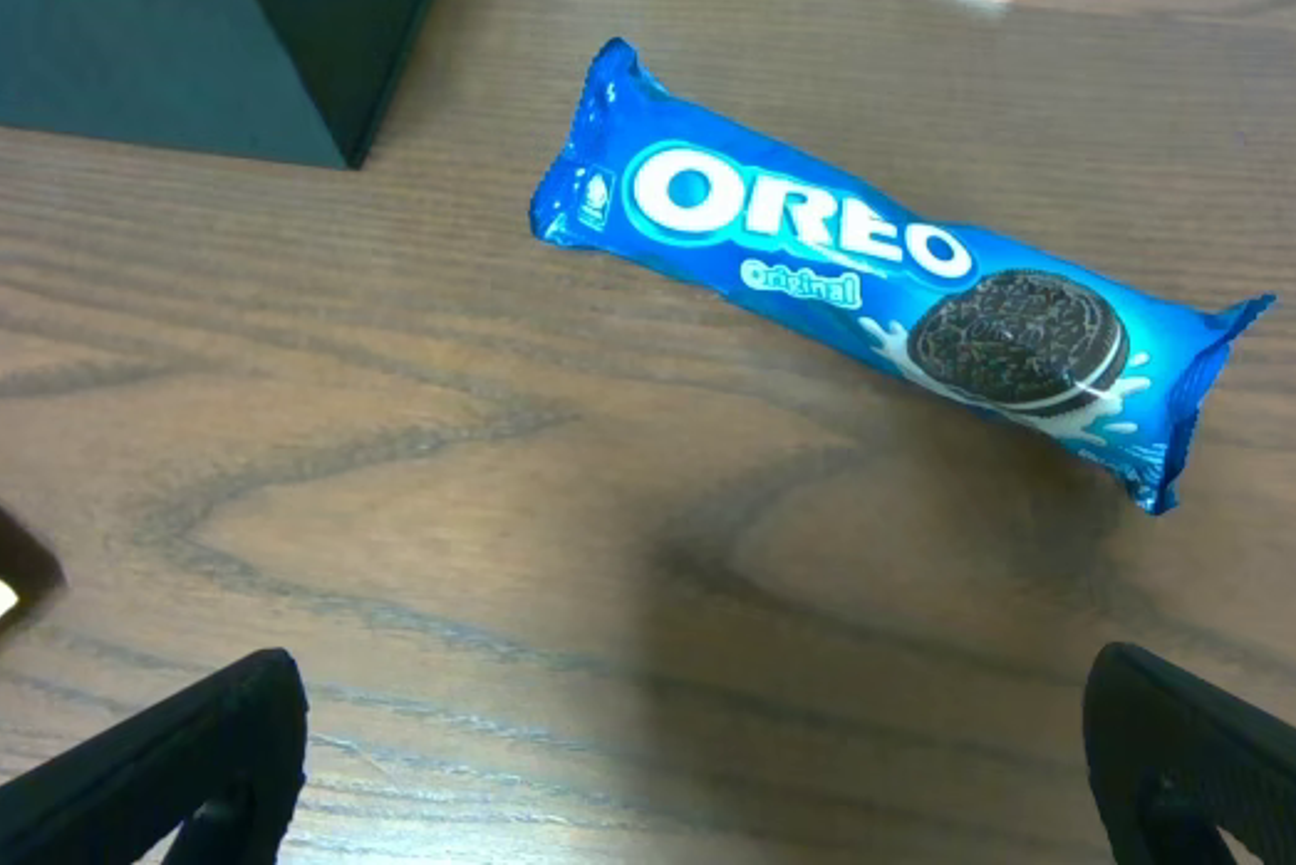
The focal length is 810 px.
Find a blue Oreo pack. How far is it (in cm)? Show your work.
Pixel: (1039, 343)
Edge pixels: (576, 119), (1200, 399)
Apparent span = √((1200 − 576)² + (399 − 119)²) = 684 px
Real span ≈ 16.9 cm
Distance = focal length × real span ÷ apparent span = 810 × 16.9 ÷ 684 = 20.0 cm
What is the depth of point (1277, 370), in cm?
22.7
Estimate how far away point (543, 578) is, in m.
0.204
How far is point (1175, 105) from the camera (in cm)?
26.6
